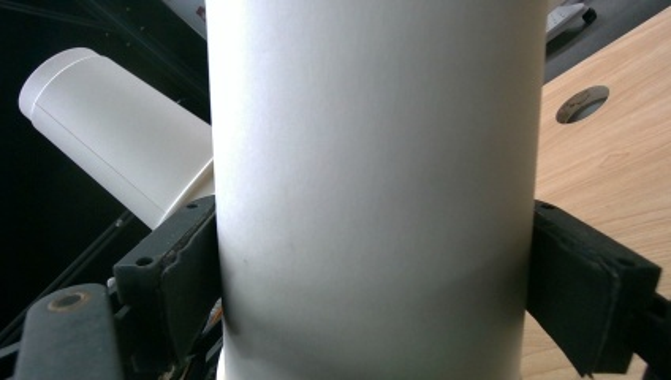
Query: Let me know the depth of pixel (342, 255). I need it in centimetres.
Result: 6.1 centimetres.
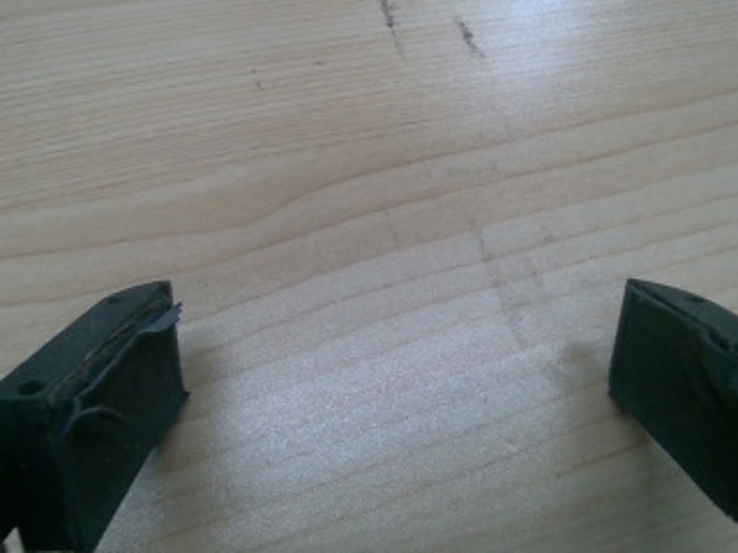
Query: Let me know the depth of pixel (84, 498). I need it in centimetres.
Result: 6.0 centimetres.
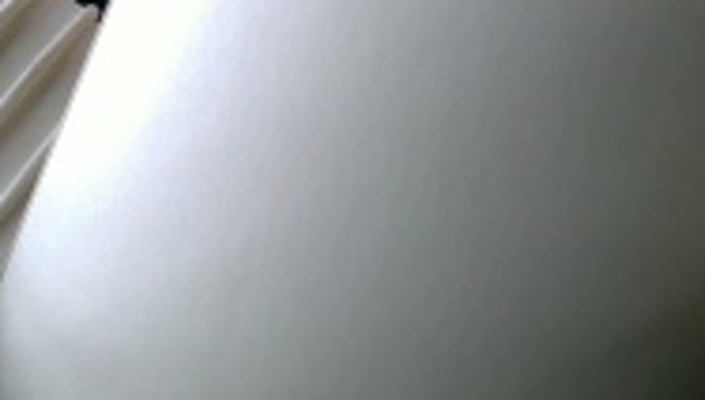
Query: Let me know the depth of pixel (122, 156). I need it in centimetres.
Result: 6.5 centimetres.
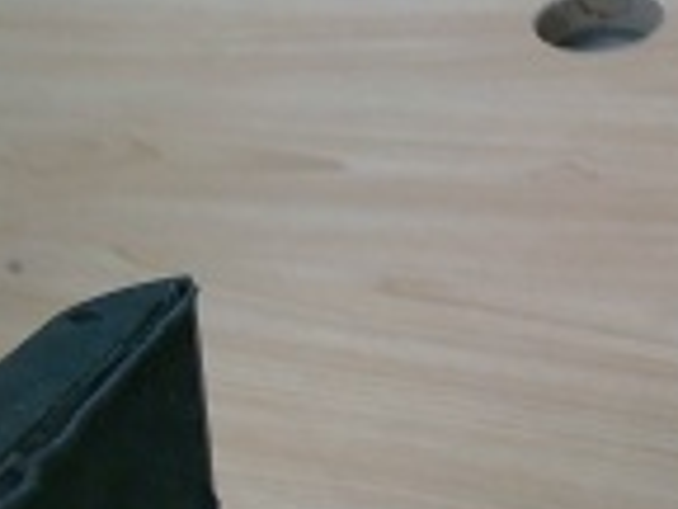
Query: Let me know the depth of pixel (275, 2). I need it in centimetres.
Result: 45.1 centimetres.
